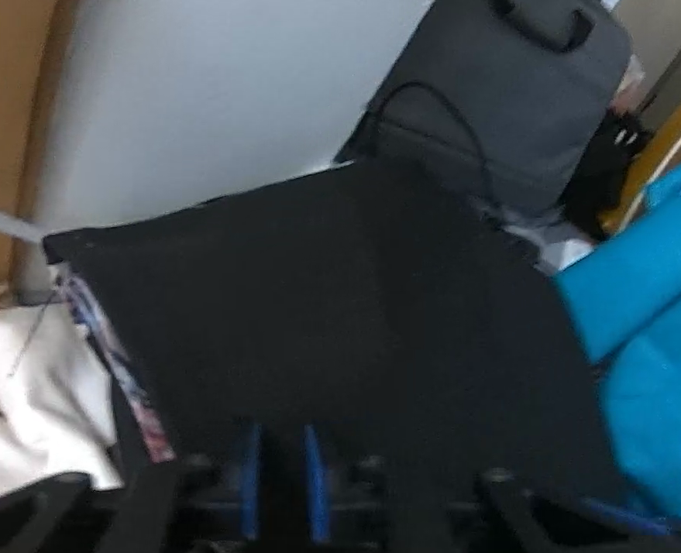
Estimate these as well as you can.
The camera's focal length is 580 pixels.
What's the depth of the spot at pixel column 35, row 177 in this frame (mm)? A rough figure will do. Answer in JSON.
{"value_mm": 232}

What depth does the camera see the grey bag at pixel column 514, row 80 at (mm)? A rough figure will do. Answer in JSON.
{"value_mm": 588}

